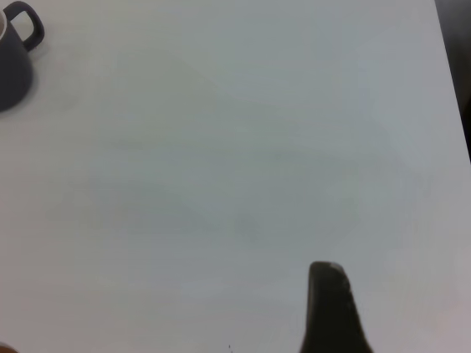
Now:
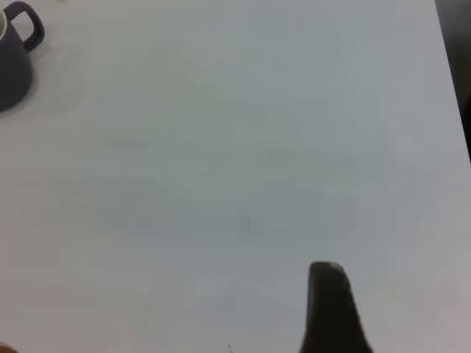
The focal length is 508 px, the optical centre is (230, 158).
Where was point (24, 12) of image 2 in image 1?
[24, 12]
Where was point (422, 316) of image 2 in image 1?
[422, 316]
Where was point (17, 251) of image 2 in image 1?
[17, 251]
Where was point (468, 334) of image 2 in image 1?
[467, 334]
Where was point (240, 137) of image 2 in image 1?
[240, 137]
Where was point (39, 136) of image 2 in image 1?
[39, 136]
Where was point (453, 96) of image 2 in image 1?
[453, 97]
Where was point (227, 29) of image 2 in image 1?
[227, 30]
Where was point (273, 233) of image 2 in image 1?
[272, 233]
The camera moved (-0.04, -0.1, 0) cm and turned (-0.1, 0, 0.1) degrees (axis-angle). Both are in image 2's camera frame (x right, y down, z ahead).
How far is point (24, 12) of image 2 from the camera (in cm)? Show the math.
Same point in image 1: (24, 12)
Lens distortion: small
Corrected for the turn = (24, 12) rotated by (0.1, 0, -0.1) degrees = (24, 11)
Disparity in y = 11 − 12 = -1 px, too small to triangulate
Depth ≈ 60.2 cm
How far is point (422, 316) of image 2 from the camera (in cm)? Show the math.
Same point in image 1: (422, 316)
Lens distortion: small
Corrected for the turn = (422, 316) rotated by (0.1, 0, -0.1) degrees = (422, 315)
Disparity in y = 315 − 316 = -1 px, too small to triangulate
Depth ≈ 45.3 cm
